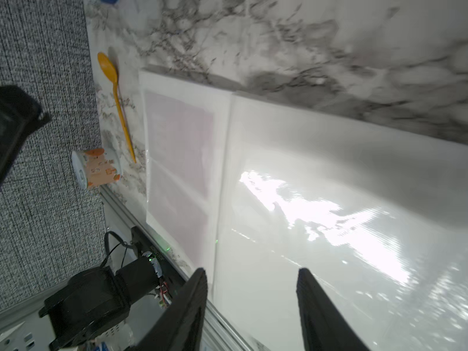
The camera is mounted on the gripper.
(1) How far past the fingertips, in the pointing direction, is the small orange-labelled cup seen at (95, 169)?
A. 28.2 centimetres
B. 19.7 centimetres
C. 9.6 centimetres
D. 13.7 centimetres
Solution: A. 28.2 centimetres
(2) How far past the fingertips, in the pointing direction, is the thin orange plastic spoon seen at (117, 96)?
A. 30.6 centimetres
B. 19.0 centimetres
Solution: A. 30.6 centimetres
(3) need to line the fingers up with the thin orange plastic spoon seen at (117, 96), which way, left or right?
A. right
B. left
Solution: B. left
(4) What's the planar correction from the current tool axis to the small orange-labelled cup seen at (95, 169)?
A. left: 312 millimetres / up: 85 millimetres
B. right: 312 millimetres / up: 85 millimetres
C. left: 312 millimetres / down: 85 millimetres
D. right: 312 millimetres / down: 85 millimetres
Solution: C. left: 312 millimetres / down: 85 millimetres
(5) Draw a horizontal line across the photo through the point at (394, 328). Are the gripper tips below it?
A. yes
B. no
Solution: B. no
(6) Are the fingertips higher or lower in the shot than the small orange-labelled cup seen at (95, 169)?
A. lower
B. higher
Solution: A. lower
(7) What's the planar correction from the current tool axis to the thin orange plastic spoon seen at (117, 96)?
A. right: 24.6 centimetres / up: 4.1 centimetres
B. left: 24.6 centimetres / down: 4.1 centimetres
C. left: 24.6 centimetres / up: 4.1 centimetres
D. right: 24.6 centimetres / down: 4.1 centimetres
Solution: C. left: 24.6 centimetres / up: 4.1 centimetres
